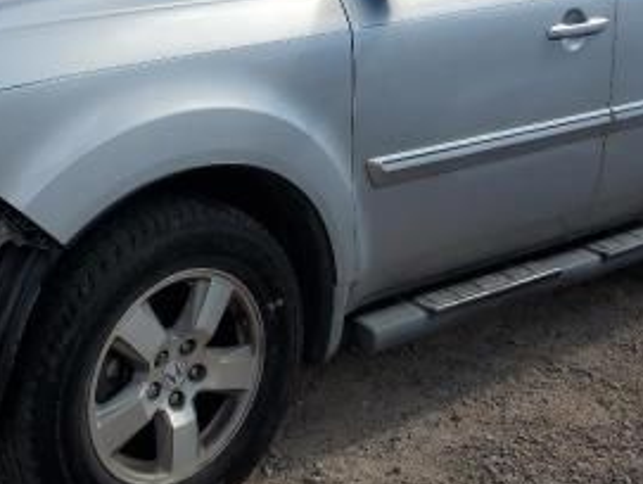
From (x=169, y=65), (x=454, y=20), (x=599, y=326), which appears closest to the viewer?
(x=169, y=65)

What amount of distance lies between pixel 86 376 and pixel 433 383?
162cm

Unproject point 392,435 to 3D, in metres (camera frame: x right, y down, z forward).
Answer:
(0.20, 0.56, 3.80)

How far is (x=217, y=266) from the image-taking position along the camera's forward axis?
301cm

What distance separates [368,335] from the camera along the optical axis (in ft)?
11.4

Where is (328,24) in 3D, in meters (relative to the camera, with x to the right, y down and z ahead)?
(0.02, -0.54, 3.13)

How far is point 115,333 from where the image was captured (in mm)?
2866

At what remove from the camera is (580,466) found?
3695 mm

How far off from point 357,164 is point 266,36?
1.50 ft

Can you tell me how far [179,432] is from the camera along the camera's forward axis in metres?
3.11

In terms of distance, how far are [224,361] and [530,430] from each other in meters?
1.16

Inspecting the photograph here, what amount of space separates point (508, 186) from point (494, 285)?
0.30 metres

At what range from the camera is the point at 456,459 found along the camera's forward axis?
3690 mm

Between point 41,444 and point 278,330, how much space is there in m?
0.69

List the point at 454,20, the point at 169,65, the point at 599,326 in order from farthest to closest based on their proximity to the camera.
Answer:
the point at 599,326
the point at 454,20
the point at 169,65

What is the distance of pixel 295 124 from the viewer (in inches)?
120

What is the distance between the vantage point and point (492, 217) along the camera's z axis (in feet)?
12.4

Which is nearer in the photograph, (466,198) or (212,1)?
(212,1)

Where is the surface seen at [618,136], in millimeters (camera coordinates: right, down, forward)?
(945, -340, 4094)

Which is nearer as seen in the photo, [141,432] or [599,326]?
[141,432]

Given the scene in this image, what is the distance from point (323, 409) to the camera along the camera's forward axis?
3.91m

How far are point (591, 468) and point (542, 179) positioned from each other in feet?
2.78
